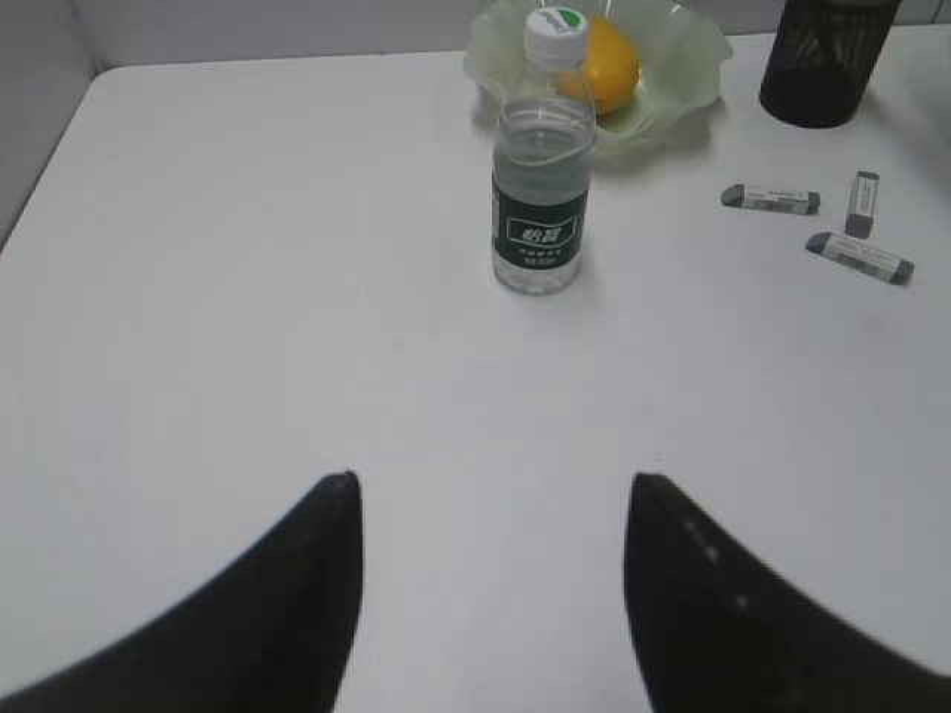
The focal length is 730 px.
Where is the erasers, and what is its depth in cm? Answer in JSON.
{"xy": [770, 199], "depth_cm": 52.5}
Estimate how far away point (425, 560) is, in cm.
35.9
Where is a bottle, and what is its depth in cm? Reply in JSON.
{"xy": [541, 192], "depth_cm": 41.6}
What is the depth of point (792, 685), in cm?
6.4
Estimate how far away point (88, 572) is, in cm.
35.9
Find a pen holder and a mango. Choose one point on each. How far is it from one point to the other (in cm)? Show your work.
Pen holder: pixel (825, 60), depth ~ 56.0 cm
Mango: pixel (609, 63), depth ~ 56.9 cm
Offset across the image ~ 16.1 cm
Depth offset = 56.9 - 56.0 = 0.9 cm
Straight-line distance = sqrt(offset across the image**2 + depth offset**2) = sqrt(16.1**2 + 0.9**2) = 16.1 cm
